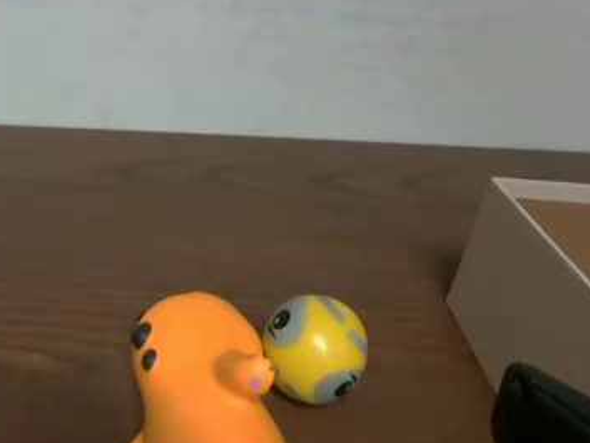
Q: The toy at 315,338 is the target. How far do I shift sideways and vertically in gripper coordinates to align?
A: right 1.9 inches / down 4.7 inches
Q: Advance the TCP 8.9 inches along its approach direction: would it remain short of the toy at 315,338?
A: nope
